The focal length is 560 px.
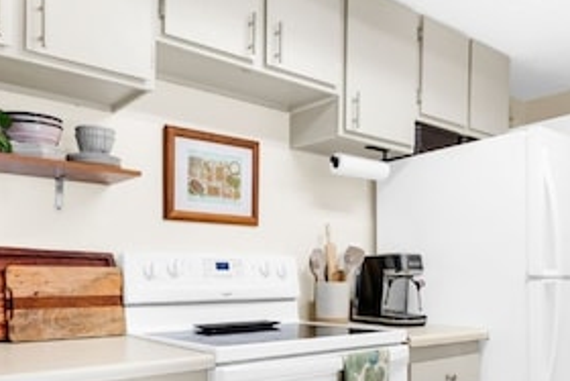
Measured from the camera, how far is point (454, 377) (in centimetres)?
207

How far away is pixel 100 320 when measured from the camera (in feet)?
5.77

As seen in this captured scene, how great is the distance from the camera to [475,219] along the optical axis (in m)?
2.33

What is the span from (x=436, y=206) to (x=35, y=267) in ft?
5.37

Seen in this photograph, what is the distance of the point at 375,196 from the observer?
2815mm

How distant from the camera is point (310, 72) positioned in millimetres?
2225

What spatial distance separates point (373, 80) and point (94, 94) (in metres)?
1.14

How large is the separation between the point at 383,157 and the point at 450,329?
0.89 metres

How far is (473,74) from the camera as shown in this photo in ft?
9.59

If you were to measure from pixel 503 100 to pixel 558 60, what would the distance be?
425 mm

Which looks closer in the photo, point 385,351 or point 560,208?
point 385,351

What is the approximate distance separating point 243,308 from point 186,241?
337mm

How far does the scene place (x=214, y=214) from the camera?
7.23 feet

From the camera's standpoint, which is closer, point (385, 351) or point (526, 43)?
point (385, 351)

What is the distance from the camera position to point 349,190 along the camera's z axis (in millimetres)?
2738

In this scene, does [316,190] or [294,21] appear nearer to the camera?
[294,21]

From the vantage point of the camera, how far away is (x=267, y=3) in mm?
2132

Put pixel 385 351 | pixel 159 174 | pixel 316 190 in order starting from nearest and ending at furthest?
pixel 385 351 < pixel 159 174 < pixel 316 190

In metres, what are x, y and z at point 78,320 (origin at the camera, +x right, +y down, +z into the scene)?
(-0.65, 0.41, 1.72)

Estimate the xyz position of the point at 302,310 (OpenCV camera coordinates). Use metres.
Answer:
(0.08, 0.55, 2.48)

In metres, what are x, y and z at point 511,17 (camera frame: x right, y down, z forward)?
(1.03, -0.76, 2.73)

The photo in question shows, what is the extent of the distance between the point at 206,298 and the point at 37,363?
822 millimetres

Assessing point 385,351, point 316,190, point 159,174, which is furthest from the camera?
point 316,190
